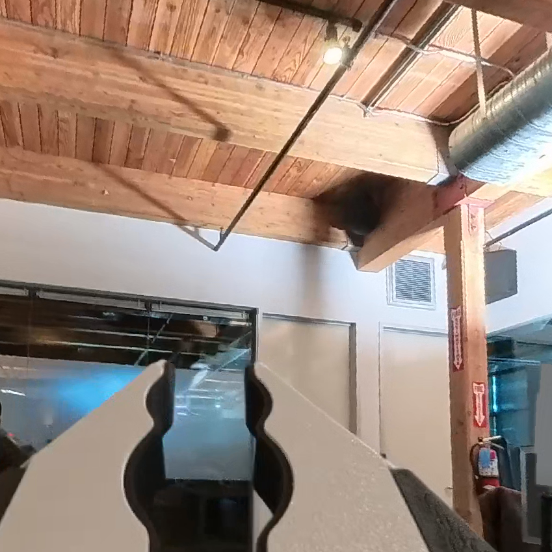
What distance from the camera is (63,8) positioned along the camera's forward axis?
10.345ft

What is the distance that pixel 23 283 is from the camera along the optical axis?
3.965 meters

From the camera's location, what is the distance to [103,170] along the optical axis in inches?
173.93

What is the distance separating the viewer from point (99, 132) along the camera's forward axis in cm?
408.7

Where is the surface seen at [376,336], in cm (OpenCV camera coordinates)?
(90.4, 59.9, 503.0)

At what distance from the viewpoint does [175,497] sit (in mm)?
3923

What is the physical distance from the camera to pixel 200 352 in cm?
440.9

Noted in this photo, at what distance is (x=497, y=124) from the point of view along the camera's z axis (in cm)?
288.9

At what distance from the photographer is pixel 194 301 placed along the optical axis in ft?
14.656

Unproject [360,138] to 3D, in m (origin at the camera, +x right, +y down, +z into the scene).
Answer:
(0.516, -0.835, 3.876)

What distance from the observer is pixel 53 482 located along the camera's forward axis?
82 mm

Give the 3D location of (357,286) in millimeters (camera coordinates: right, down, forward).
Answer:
(728, 147, 5125)
